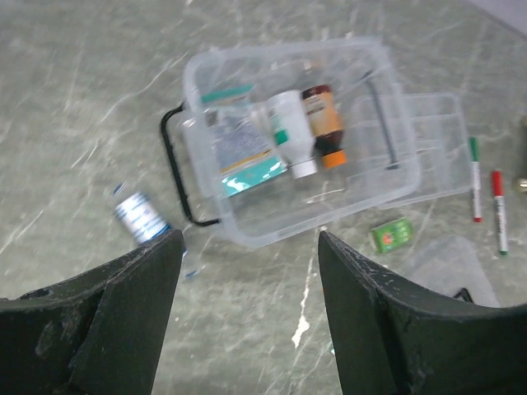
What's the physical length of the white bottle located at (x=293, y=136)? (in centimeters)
Approximately 10.0 cm.
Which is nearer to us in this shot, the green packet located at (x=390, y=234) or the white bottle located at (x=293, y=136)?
Looks like the white bottle.
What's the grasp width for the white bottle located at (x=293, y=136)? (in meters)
Around 0.043 m, I'd say.
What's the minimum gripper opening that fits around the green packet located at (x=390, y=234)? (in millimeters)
Just about 35 mm.
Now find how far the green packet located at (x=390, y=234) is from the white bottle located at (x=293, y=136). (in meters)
roughly 0.193 m
